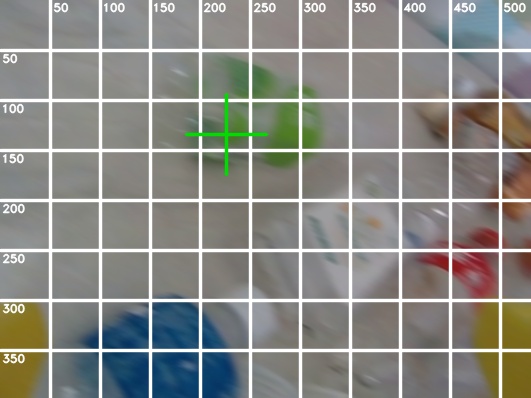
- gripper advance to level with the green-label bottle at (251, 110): 17.3 centimetres
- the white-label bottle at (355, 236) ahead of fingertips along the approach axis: 15.8 centimetres
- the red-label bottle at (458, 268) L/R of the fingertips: right
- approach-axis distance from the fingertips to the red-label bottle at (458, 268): 18.5 centimetres
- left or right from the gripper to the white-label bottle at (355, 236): right
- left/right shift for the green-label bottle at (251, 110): left by 0.3 centimetres
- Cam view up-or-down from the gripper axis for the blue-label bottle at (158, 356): down
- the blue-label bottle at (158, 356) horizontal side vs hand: left
